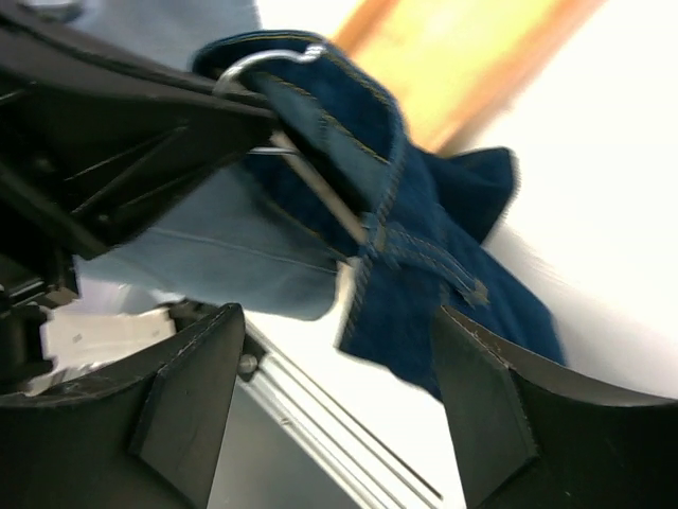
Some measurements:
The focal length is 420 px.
1. In terms of distance to the camera, which is greater: pixel 230,135 or pixel 635,74?
Pixel 635,74
2. between pixel 412,432 and pixel 71,284 which is further from camera
Pixel 412,432
3. closest to cam between pixel 591,301 and pixel 296,395?
Pixel 591,301
